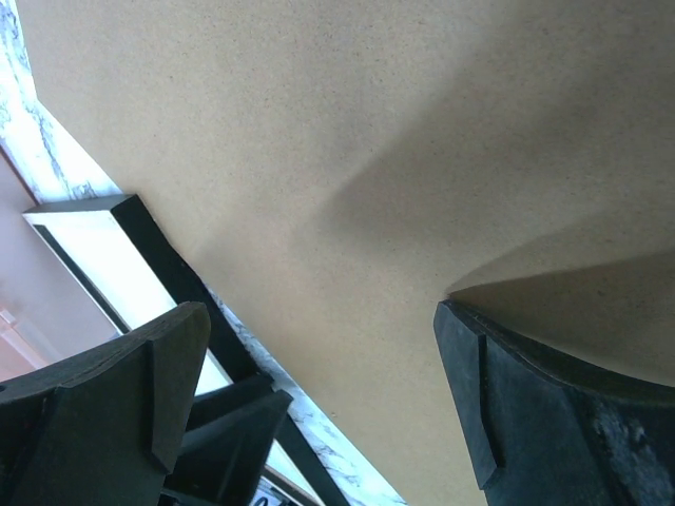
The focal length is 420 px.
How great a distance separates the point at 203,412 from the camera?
30.4cm

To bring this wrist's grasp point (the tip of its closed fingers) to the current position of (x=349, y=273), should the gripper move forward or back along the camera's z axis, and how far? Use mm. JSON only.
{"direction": "forward", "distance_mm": 27}

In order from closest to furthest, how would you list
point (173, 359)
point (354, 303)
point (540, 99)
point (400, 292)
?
point (540, 99)
point (173, 359)
point (400, 292)
point (354, 303)

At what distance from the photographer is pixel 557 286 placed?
117 millimetres

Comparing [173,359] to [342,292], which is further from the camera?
[342,292]

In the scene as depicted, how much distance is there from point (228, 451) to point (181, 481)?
1.25 inches

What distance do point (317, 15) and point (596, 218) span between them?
8.9cm

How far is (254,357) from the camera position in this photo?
32.8cm

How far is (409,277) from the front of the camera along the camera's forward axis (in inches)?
6.06

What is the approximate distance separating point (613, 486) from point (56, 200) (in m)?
0.50

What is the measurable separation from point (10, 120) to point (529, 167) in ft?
1.40

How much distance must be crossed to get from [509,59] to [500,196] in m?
0.04

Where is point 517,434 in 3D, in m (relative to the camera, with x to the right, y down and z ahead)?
(0.037, 0.038, 0.086)

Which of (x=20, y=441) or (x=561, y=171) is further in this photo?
(x=561, y=171)

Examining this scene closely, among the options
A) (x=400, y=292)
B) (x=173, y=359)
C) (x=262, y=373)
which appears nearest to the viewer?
(x=173, y=359)

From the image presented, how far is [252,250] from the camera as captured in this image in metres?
0.22

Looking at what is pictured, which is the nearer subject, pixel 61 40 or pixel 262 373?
pixel 61 40

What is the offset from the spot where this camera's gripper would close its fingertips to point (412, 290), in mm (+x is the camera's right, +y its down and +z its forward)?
(34, -6, 8)

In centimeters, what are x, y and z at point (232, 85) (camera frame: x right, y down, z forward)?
(-3.9, -6.1, 14.9)

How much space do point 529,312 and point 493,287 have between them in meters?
0.01

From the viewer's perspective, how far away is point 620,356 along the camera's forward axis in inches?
4.64

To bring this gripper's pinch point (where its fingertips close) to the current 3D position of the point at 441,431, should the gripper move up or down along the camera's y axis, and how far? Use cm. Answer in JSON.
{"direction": "down", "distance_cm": 7.1}

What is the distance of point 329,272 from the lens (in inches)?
7.26

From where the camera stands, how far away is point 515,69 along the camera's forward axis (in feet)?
0.29

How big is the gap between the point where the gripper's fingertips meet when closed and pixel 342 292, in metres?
0.04

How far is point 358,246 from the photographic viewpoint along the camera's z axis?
16.1 cm

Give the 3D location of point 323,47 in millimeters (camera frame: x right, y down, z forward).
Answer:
(-5, -59, 117)
